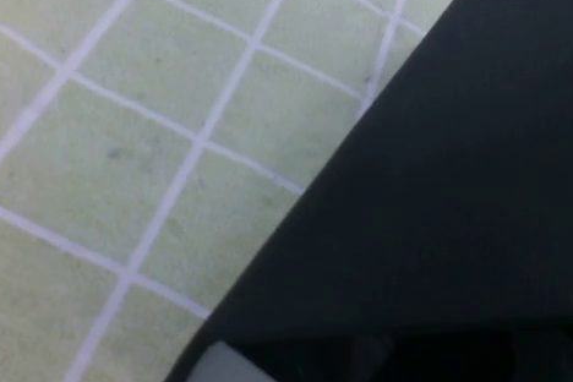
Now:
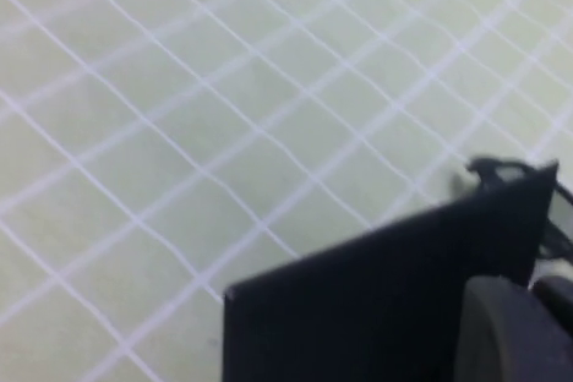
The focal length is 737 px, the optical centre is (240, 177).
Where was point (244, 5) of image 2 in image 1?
out of view
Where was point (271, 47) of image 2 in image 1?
out of view
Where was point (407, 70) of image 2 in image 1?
out of view
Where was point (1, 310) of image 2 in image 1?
out of view
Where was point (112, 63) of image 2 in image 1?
out of view
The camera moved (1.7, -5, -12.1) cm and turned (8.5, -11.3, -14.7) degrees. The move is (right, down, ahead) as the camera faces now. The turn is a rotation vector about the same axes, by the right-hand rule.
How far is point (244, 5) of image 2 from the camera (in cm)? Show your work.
Match in image 1: out of view, so can't triangulate
Depth ≈ 48.5 cm
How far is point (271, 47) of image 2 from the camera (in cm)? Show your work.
Match in image 1: out of view, so can't triangulate
Depth ≈ 46.9 cm
